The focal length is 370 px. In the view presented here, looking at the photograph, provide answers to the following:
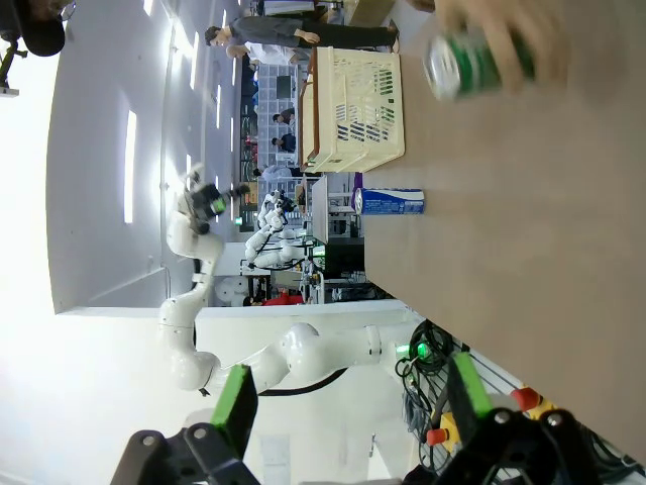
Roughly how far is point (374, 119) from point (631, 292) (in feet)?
2.19

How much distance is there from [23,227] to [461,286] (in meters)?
2.18

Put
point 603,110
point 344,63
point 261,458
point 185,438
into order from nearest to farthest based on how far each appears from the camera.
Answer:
point 185,438
point 603,110
point 344,63
point 261,458

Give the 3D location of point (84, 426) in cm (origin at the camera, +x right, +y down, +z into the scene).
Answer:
(-112.1, 84.3, 140.9)

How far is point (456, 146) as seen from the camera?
631 mm

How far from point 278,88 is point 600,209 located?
6043 millimetres

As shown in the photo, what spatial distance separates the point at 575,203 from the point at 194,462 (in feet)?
1.36

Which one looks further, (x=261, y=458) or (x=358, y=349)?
(x=261, y=458)

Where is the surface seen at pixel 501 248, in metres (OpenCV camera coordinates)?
(0.279, -0.009, 0.501)

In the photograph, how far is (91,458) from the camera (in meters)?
1.39

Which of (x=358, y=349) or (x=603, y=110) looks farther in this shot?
(x=358, y=349)

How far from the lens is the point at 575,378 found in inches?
12.74

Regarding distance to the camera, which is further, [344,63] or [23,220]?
[23,220]

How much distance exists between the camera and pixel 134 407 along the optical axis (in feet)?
4.67

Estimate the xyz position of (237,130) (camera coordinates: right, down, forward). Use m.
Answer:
(-1.235, -1.982, 5.625)

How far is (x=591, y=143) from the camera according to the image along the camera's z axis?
0.29 meters

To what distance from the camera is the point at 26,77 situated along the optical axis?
1741mm

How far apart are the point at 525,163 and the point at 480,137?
0.13m

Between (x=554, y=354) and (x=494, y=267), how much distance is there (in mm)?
187

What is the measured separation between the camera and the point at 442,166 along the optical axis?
2.302 feet

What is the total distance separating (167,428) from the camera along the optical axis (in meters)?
1.40

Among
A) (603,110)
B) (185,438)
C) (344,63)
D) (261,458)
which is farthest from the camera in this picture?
(261,458)

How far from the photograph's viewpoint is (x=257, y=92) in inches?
221.42
